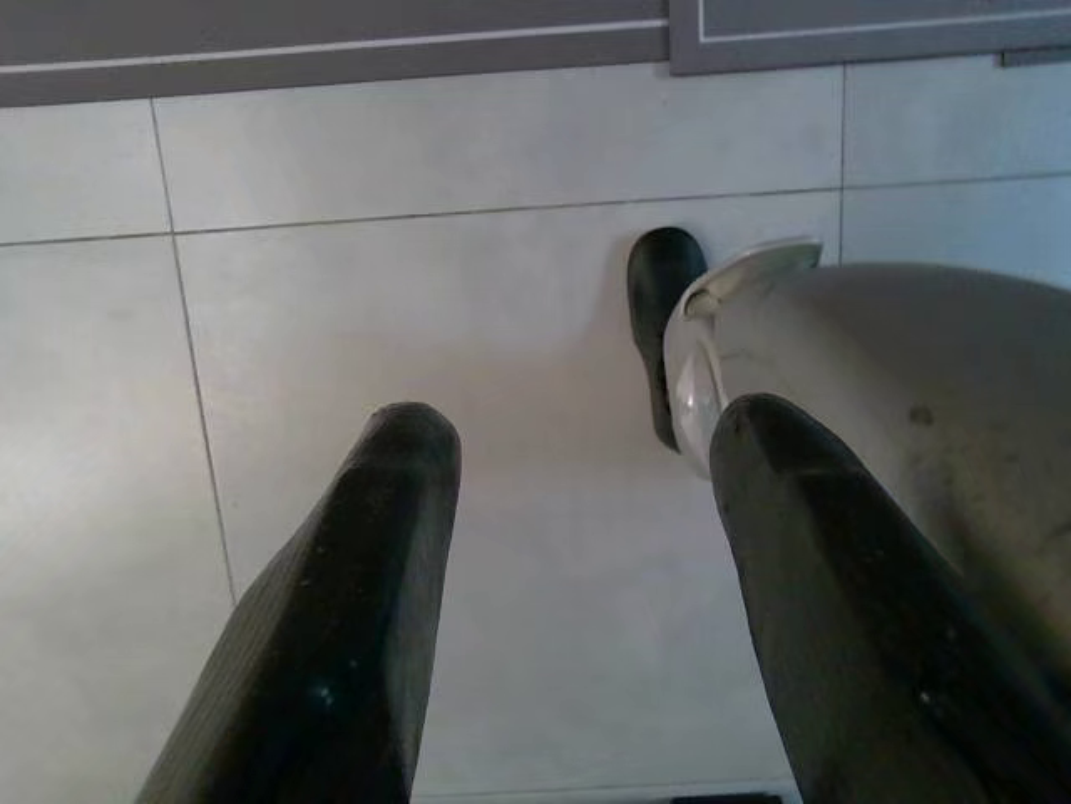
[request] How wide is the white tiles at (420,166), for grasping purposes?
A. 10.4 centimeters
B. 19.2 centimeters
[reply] A.
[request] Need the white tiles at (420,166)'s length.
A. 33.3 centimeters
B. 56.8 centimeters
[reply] B.
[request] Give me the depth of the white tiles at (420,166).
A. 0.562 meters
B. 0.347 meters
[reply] A.
